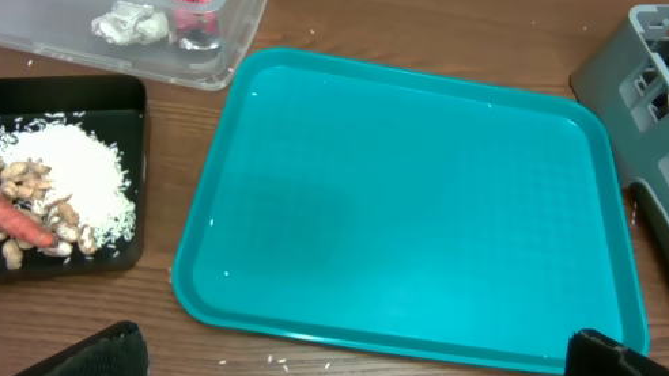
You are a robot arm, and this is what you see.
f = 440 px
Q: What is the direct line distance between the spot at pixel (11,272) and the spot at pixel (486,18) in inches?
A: 22.7
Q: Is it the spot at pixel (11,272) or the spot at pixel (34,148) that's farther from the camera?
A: spot at pixel (34,148)
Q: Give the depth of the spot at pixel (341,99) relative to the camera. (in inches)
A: 18.9
